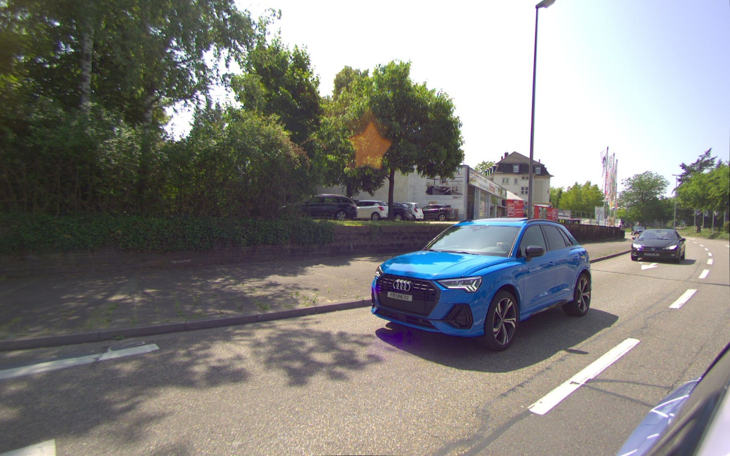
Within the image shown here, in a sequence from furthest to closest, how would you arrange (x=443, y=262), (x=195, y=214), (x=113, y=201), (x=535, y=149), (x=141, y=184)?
(x=535, y=149), (x=195, y=214), (x=141, y=184), (x=113, y=201), (x=443, y=262)

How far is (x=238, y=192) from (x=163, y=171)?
8.26 ft

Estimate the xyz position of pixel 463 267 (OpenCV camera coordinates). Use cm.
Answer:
(122, 50, 447)

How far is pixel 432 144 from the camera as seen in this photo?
15.9 m

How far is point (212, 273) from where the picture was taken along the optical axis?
9.37 meters

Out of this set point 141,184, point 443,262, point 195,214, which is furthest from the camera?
point 195,214

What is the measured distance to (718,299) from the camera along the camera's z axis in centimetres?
761

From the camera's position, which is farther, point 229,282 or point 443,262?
point 229,282

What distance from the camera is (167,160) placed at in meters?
10.1

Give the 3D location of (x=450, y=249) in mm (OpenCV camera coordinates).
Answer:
(1303, 360, 5455)

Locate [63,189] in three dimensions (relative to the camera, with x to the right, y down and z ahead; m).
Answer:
(-7.14, -0.80, 9.09)

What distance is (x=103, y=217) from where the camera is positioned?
930 centimetres

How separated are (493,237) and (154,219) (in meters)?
8.54

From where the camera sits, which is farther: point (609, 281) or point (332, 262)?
point (332, 262)

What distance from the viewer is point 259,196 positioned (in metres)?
12.0

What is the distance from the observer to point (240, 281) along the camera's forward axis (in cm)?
848

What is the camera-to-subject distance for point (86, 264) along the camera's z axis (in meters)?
9.08

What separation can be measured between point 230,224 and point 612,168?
38531mm

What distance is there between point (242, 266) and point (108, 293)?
3.96m

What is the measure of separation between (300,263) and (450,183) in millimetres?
29691

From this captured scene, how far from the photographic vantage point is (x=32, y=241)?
841 centimetres

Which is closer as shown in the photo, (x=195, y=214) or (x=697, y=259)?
(x=195, y=214)

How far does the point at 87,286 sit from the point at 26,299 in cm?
116
